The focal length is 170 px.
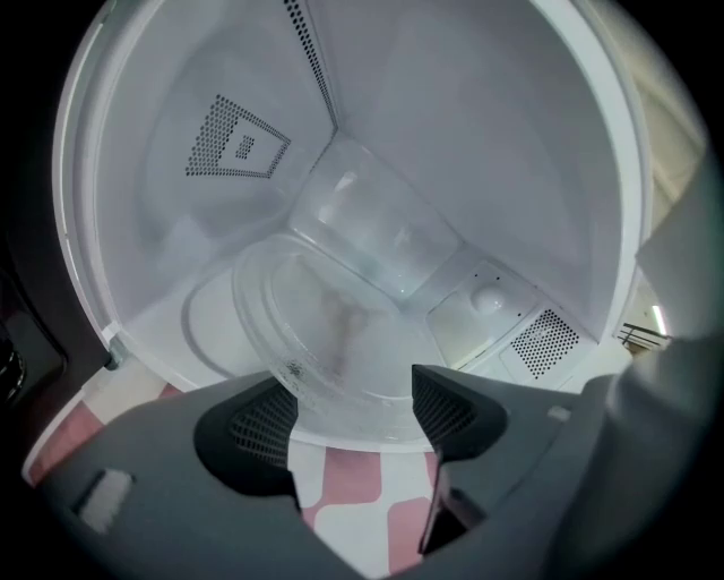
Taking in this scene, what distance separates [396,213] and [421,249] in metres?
0.07

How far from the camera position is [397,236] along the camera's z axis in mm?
270

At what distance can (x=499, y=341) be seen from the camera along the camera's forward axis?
0.472 feet

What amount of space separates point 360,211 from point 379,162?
7.8 cm

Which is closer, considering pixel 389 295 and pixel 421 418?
pixel 421 418

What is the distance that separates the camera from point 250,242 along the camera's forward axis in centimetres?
17.6

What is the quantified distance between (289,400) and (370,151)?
0.932ft

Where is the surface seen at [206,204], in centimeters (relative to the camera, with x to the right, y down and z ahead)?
(-12.0, -6.7, 10.1)

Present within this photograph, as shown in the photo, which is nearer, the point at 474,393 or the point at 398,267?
the point at 474,393

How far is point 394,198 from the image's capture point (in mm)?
242

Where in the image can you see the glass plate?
(341, 330)

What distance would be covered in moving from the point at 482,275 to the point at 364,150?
9.39 inches

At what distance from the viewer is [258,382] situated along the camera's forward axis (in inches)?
2.46

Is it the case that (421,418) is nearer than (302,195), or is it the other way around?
(421,418)

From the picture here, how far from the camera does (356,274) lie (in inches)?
11.74

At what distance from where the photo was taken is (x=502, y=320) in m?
0.15

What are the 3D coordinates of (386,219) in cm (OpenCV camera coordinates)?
(4.5, -11.0, 25.9)

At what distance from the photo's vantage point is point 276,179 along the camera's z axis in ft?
0.59
